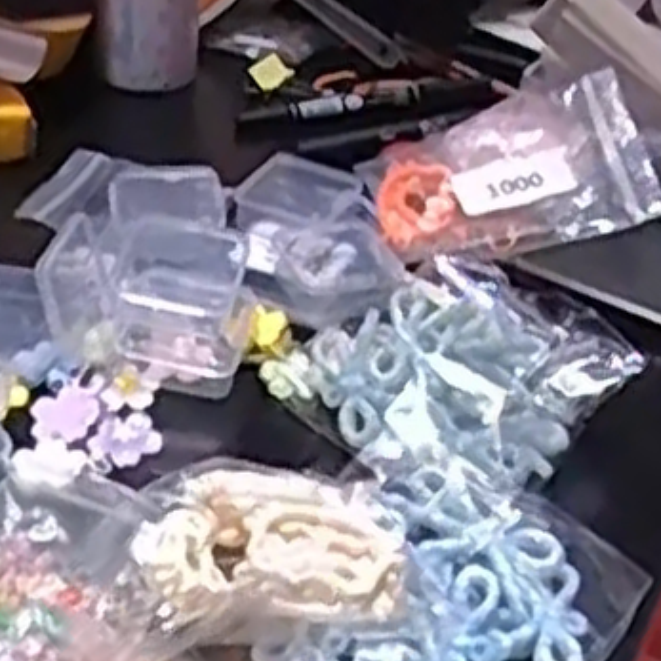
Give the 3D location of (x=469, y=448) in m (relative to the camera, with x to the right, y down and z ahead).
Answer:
(0.047, 0.040, 0.455)

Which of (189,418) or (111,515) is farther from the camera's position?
(189,418)

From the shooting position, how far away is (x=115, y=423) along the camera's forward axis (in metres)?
0.469

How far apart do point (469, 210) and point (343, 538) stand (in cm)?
20.8

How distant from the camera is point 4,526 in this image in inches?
16.72

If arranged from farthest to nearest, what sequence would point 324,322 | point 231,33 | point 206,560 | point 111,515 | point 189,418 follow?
point 231,33, point 324,322, point 189,418, point 111,515, point 206,560

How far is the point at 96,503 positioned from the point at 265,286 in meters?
0.138

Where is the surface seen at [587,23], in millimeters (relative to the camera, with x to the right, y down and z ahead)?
(111, -133, 568)

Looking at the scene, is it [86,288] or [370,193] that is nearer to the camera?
[86,288]

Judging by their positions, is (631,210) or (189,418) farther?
(631,210)

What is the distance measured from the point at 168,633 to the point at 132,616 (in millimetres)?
14

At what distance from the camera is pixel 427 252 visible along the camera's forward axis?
545mm

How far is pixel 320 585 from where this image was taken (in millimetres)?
374

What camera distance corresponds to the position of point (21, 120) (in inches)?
23.26

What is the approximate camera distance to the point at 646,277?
0.562 meters

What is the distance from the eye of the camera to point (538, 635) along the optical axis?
0.394m

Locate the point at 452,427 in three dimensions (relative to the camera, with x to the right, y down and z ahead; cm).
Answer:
(4.2, 3.3, 45.9)

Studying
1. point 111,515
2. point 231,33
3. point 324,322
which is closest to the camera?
point 111,515

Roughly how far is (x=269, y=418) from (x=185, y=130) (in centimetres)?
25.4

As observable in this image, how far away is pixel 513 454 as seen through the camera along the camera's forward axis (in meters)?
0.454

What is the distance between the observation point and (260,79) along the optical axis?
673 mm

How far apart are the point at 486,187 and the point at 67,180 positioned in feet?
0.601

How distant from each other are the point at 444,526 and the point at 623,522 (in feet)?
0.344
